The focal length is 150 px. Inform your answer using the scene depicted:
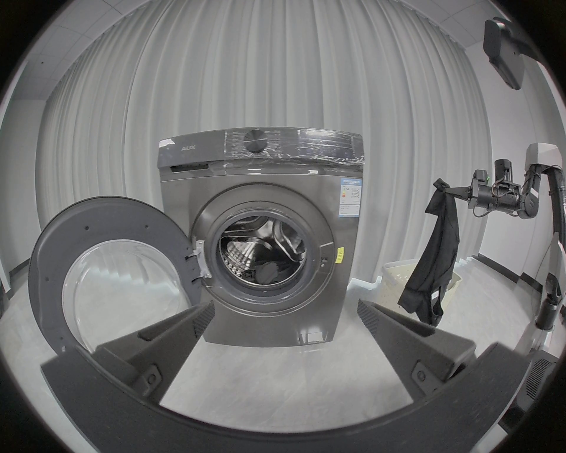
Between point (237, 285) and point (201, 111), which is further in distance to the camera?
point (201, 111)

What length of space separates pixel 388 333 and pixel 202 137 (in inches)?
19.07

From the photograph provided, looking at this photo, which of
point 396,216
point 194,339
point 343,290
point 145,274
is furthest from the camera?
point 396,216

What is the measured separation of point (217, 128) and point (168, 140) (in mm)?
463

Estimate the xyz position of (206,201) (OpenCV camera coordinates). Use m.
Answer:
(-0.208, -0.066, 0.387)

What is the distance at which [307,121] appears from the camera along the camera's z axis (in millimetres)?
750

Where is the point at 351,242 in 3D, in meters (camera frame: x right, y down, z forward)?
(0.209, 0.050, 0.442)

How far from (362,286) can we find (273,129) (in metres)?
1.118

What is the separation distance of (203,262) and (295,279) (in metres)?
0.313

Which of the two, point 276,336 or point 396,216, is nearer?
point 276,336

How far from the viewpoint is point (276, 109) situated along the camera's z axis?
2.388ft

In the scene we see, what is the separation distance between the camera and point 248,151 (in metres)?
0.348

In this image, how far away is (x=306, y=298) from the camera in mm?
499

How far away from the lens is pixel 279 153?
0.354 m

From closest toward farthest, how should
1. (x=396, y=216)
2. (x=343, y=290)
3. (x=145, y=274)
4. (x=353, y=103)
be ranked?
(x=145, y=274) → (x=343, y=290) → (x=353, y=103) → (x=396, y=216)

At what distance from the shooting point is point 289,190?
0.397 m

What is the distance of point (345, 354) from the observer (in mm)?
526

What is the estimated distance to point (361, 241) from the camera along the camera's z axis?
96.1 cm

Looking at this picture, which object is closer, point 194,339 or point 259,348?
point 194,339

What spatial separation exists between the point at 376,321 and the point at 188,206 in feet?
1.519

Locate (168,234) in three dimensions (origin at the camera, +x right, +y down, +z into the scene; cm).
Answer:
(-27.8, 1.9, 31.7)

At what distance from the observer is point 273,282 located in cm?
56.8

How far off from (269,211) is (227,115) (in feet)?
2.340
